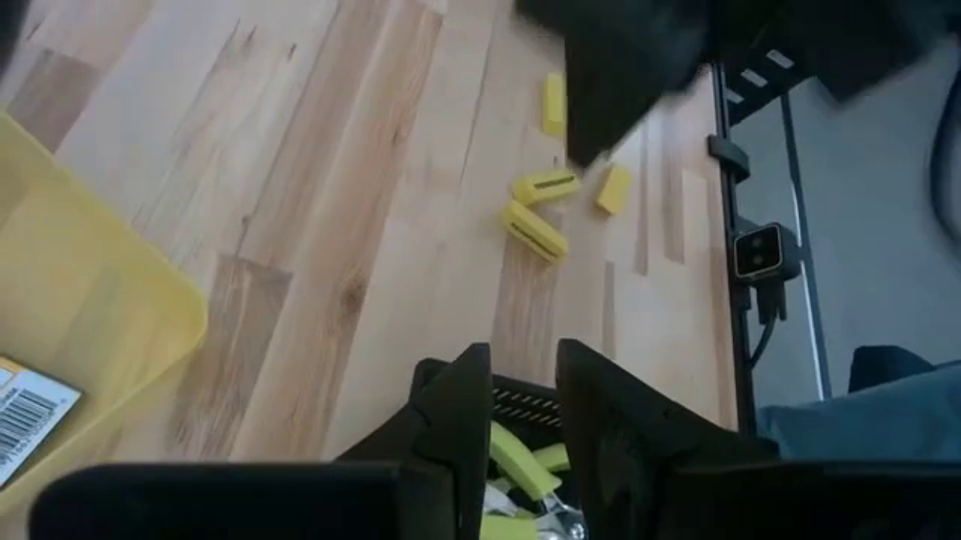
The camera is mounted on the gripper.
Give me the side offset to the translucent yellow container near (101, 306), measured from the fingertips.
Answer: Close to 7.9 inches to the left.
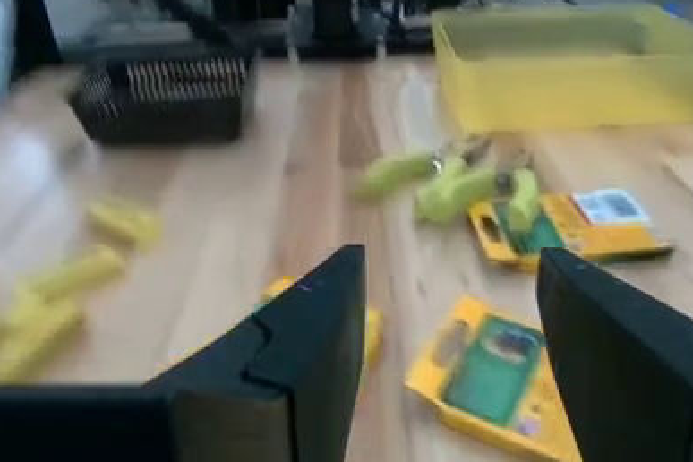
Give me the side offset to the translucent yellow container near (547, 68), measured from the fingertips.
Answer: Close to 4.6 inches to the right.
